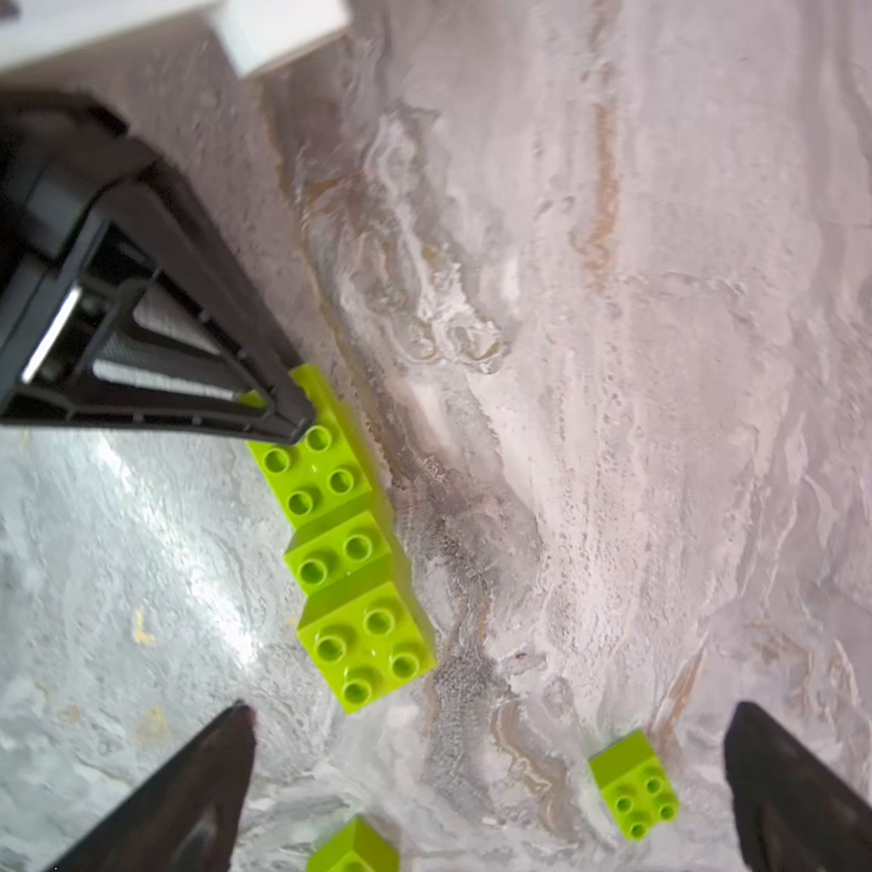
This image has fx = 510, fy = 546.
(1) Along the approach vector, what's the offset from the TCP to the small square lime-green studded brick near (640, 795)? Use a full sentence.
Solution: The along-axis distance from the fingertips to the small square lime-green studded brick near (640, 795) works out to 0.086 m.
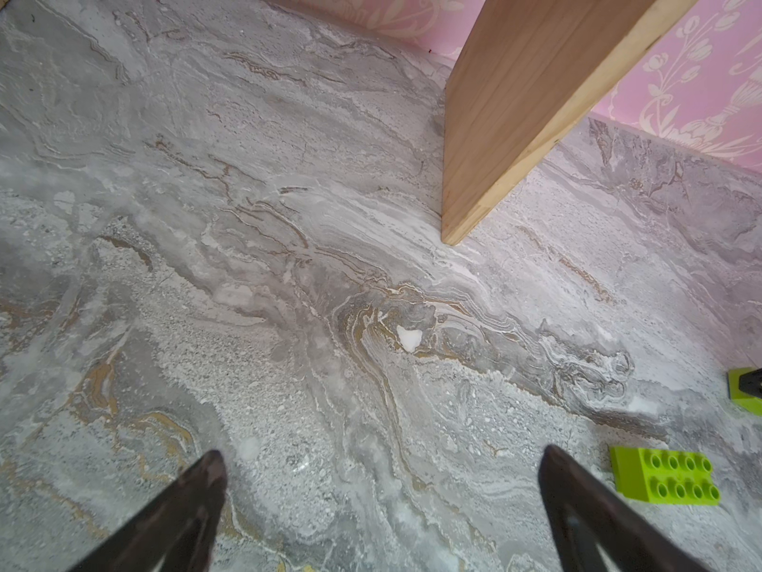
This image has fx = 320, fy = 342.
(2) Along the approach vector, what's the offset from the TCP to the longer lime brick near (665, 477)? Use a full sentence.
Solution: The along-axis distance from the fingertips to the longer lime brick near (665, 477) works out to 0.080 m.
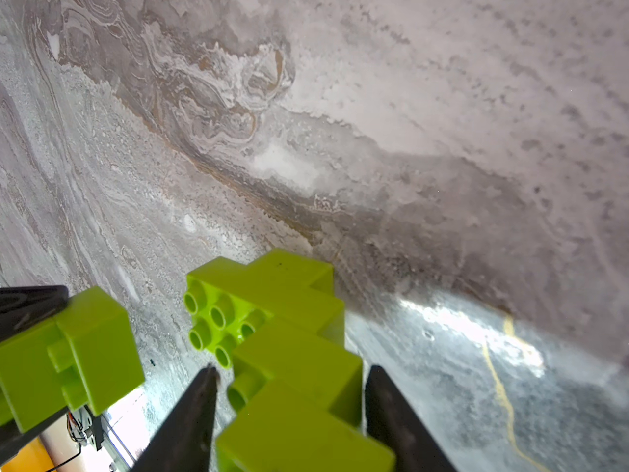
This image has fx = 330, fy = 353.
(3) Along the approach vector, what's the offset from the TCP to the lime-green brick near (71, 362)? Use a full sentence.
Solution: The along-axis distance from the fingertips to the lime-green brick near (71, 362) works out to 0.017 m.
